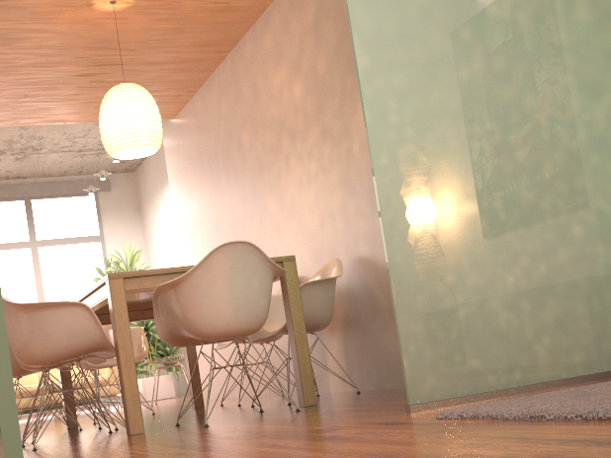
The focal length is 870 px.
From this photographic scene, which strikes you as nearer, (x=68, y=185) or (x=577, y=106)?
(x=577, y=106)

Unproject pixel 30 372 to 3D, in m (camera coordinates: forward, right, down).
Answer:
(5.55, -1.81, 0.94)

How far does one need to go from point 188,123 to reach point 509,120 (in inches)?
202

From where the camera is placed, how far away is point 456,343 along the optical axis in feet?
10.9

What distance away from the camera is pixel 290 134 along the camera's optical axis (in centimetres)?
631

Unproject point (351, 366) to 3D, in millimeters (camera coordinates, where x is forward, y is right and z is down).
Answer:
(5718, 302, 906)

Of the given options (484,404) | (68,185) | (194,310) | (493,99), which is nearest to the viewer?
(484,404)

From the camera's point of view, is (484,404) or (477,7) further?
(477,7)

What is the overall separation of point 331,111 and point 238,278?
73.4 inches

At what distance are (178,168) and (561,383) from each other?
588 centimetres

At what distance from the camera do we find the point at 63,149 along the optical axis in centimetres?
1128

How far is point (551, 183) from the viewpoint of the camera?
364 cm

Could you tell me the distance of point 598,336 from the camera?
3.59 meters

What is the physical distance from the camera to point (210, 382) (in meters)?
4.17

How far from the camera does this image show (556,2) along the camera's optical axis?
3822 mm

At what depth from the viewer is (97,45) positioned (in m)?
6.61

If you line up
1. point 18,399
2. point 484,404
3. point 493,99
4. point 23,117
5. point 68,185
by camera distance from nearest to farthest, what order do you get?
point 484,404 < point 493,99 < point 23,117 < point 18,399 < point 68,185

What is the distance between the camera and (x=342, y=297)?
576 cm

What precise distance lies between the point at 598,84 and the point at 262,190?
340 cm

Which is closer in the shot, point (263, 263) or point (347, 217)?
point (263, 263)

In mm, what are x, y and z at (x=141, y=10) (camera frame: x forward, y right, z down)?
(6149, -1133, -1501)

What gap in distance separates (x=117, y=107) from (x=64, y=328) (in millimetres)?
1885

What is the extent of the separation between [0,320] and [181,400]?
354 inches
